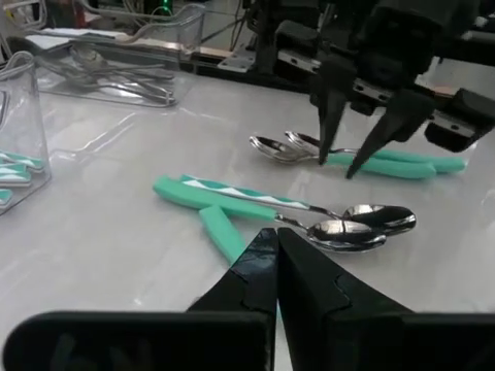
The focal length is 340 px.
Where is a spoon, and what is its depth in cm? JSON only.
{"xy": [341, 236], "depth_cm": 25.5}
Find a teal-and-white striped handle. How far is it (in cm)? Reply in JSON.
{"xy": [238, 192], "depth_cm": 30.0}
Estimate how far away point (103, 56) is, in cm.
55.7
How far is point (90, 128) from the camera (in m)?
0.395
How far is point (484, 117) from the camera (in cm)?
24.3
